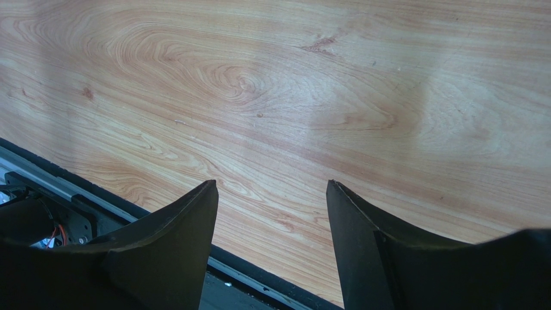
Question: Test item: indicate whether the black strip near 253,271 is located left or right of the gripper.
Answer: left

Question: Tell me how far into the scene the black strip near 253,271 sits, measured from the camera. Report lengths in centimetres. Round it. Just the number.
Answer: 28

